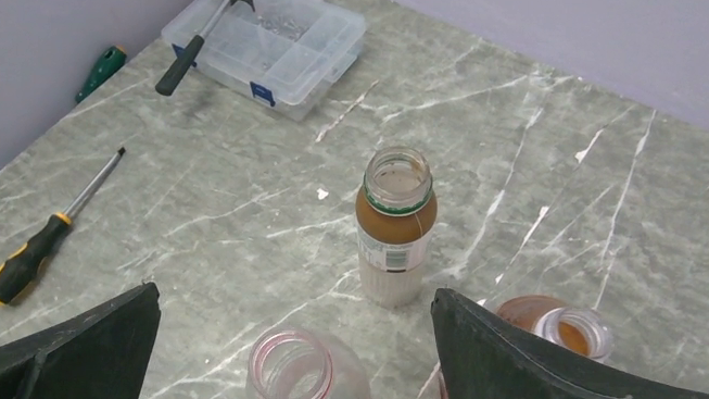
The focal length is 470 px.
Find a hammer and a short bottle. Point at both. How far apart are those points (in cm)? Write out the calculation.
Hammer: at (182, 60), depth ≈ 49.7 cm
Short bottle: at (396, 199), depth ≈ 27.2 cm
Offset in the image plane ≈ 24.8 cm
Depth offset = 49.7 - 27.2 = 22.5 cm
Distance = sqrt(offset in the image plane^2 + depth offset^2) = sqrt(24.8^2 + 22.5^2) = 33.5 cm
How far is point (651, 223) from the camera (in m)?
0.413
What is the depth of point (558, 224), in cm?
42.4
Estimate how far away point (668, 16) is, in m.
0.405
